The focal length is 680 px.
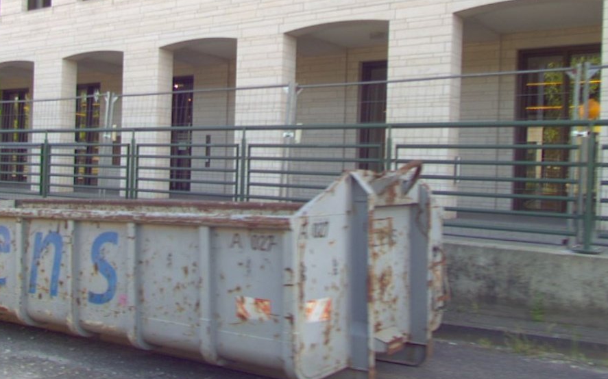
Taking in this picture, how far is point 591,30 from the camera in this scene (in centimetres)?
1424

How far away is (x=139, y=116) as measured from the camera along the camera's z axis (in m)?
16.6

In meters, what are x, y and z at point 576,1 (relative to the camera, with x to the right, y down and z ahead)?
(4.65, -3.19, 12.53)

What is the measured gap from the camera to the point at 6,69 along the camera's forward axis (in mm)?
20443

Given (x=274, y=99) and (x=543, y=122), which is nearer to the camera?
(x=543, y=122)

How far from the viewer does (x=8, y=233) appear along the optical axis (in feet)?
19.8

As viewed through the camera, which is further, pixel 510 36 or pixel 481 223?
pixel 510 36

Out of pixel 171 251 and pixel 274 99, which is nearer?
pixel 171 251

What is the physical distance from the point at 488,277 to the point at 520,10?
7.59m

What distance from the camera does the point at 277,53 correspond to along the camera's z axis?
14543 millimetres

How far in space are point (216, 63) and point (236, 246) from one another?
14809 mm

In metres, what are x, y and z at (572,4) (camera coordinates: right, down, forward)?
(4.66, -3.18, 12.72)

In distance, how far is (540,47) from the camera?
14.9m

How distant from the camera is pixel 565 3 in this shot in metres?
12.6

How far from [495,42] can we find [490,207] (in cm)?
878

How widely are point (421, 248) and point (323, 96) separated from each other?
11.9 meters

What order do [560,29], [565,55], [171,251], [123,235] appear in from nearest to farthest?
[171,251]
[123,235]
[560,29]
[565,55]

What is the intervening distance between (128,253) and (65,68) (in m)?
14.6

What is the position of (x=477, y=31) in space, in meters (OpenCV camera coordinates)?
(3.52, -3.17, 14.64)

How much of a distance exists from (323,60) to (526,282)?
11.2 m

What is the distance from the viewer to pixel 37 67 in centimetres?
1859

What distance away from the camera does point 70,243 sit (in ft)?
17.9

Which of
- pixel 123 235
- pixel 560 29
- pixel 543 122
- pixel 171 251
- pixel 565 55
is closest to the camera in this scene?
pixel 171 251
